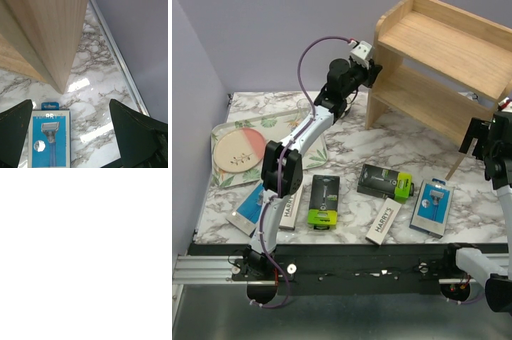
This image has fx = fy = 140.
**Question:** Ignoring left-right and up-down, how far ahead of the fingers along the gripper's pointing direction is the blue razor pack at column 49, row 140?
a. 22 mm
b. 42 mm
**Answer:** b.

**Question:** Relative to where the hand is now, is the blue razor pack at column 49, row 140 left or right?
a. right
b. left
**Answer:** b.

